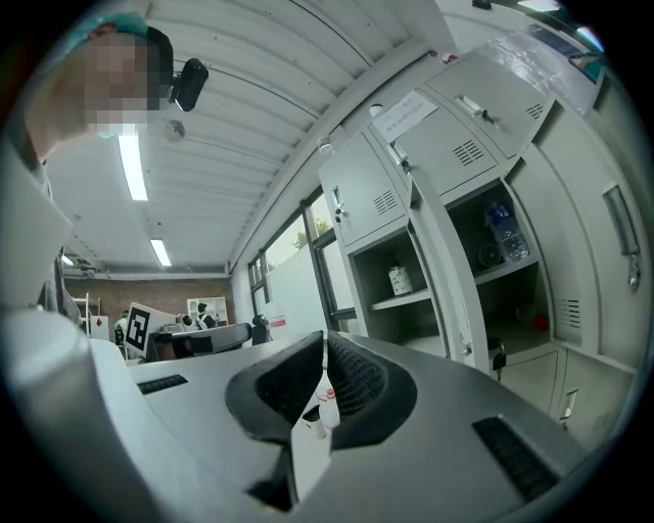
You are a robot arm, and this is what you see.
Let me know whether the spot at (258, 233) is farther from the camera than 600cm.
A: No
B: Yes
A
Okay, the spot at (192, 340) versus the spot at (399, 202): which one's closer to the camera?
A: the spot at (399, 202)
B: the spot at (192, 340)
B
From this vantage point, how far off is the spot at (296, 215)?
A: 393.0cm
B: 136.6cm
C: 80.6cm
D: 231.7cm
D
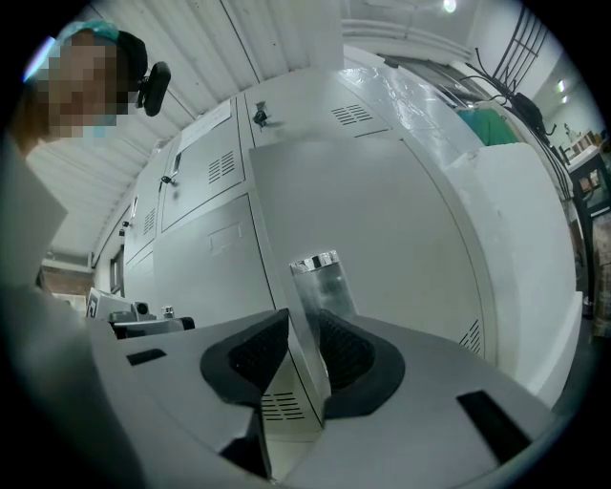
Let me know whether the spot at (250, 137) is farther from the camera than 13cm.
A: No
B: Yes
B
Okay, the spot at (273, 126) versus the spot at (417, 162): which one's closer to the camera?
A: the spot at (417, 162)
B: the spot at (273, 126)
A
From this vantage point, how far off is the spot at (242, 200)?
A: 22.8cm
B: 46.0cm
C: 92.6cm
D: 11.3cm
A
